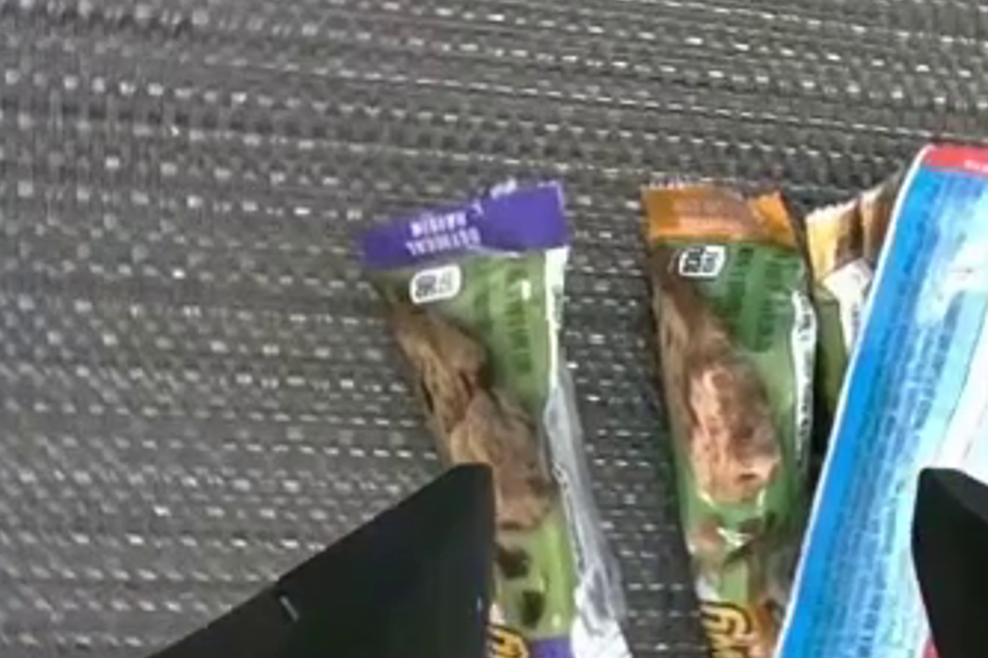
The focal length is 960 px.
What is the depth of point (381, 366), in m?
0.204
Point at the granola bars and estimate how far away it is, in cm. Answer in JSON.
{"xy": [775, 493], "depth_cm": 19.7}
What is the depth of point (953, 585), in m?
0.094
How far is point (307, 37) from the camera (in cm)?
19.2
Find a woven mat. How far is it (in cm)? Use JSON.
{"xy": [19, 185], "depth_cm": 18.7}
